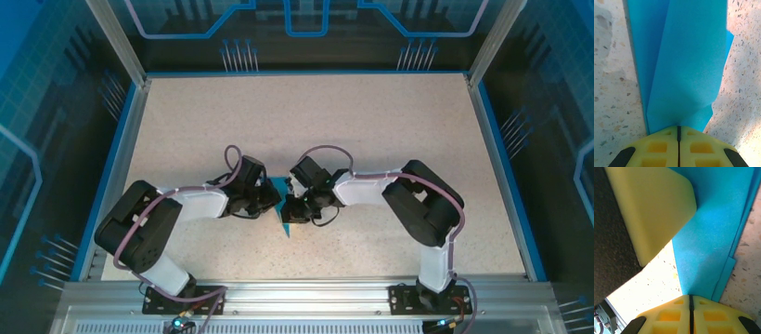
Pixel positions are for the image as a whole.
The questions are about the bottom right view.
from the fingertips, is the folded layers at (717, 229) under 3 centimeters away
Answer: No
